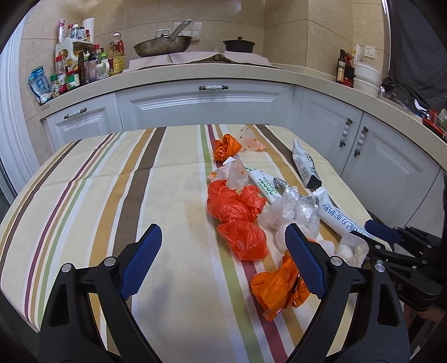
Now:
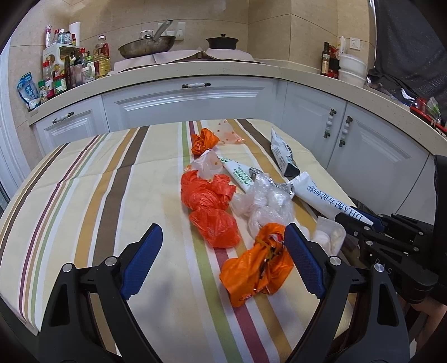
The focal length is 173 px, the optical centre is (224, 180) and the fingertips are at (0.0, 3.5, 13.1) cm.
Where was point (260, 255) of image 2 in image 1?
[295, 271]
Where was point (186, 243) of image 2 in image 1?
[212, 254]
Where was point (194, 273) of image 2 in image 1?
[220, 285]
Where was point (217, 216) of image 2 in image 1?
[249, 230]
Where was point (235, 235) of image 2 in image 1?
[265, 248]
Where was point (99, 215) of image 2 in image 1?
[116, 220]
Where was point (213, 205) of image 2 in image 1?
[243, 217]
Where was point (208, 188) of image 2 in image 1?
[238, 200]
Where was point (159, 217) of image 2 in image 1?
[182, 226]
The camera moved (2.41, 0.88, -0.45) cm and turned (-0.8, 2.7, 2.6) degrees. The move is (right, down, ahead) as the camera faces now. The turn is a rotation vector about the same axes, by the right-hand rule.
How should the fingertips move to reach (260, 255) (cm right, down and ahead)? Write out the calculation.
Same point in image 1: (295, 271)
Lens distortion: too large to triangulate
Estimated depth ≈ 11.6 cm
Right of the camera ≈ 2.6 cm
Down from the camera ≈ 5.5 cm
From the fingertips = (right, down, depth) - fingertips = (2.6, 5.5, 11.6) - (0.0, 3.5, 13.1) = (2.6, 2.0, -1.5) cm
Would the fingertips close on that exact spot? maybe
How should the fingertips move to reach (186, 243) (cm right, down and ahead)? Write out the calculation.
Same point in image 1: (212, 254)
Lens distortion: too large to triangulate
Estimated depth ≈ 17.3 cm
Right of the camera ≈ -4.1 cm
Down from the camera ≈ 6.7 cm
From the fingertips = (right, down, depth) - fingertips = (-4.1, 6.7, 17.3) - (0.0, 3.5, 13.1) = (-4.1, 3.2, 4.2) cm
Would the fingertips close on that exact spot? no
